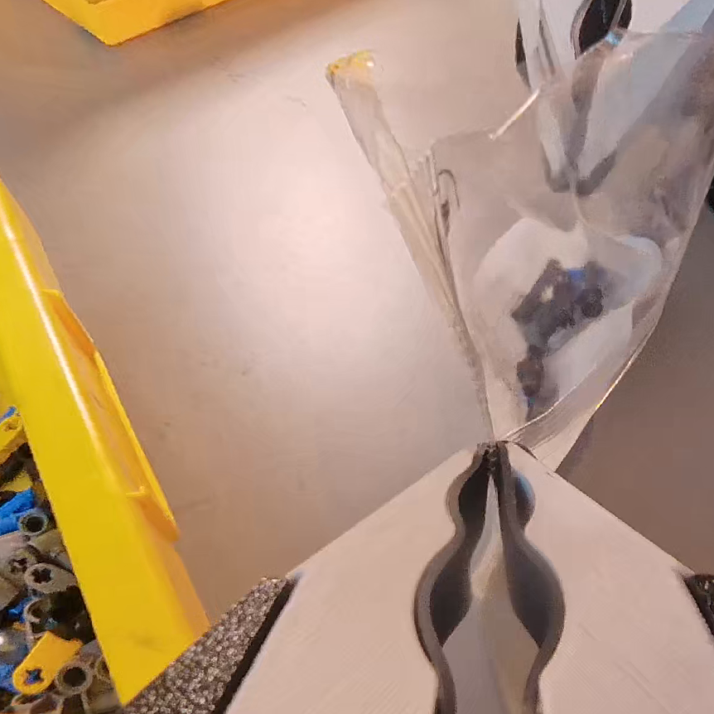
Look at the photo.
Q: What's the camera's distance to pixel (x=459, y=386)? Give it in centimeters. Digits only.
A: 23.7
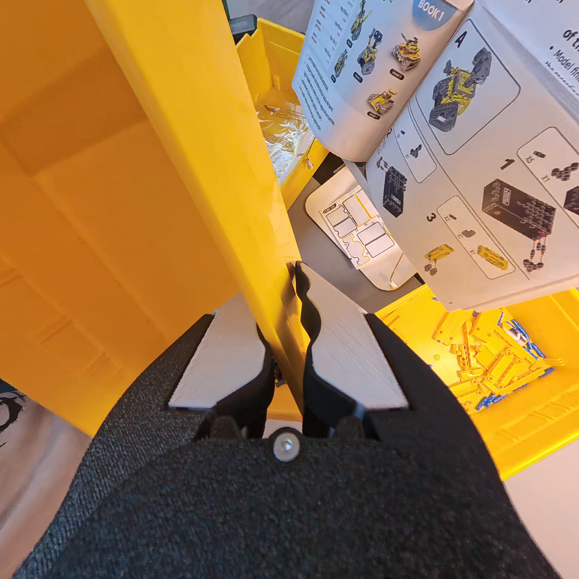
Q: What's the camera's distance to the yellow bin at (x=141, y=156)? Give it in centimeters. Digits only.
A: 16.3
